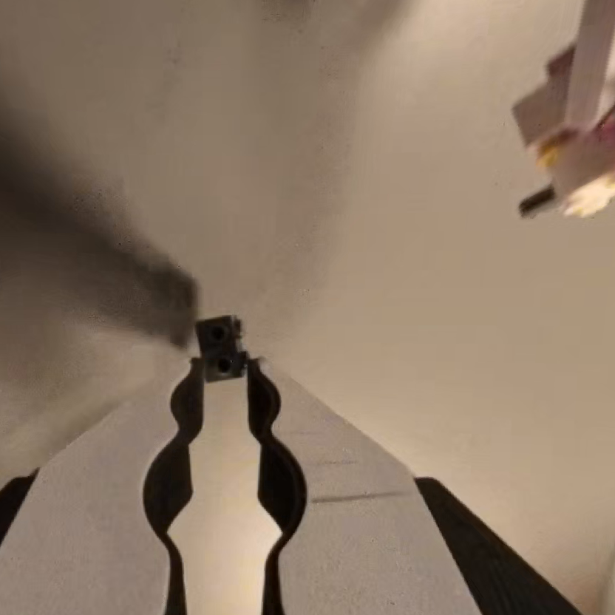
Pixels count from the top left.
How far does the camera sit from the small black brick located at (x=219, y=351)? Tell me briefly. The small black brick located at (x=219, y=351) has a depth from the camera of 15.0 cm.
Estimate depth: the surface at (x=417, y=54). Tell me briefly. The depth of the surface at (x=417, y=54) is 18.8 cm.
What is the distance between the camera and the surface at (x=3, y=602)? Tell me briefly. From the viewpoint of this photo, the surface at (x=3, y=602) is 6.5 cm away.
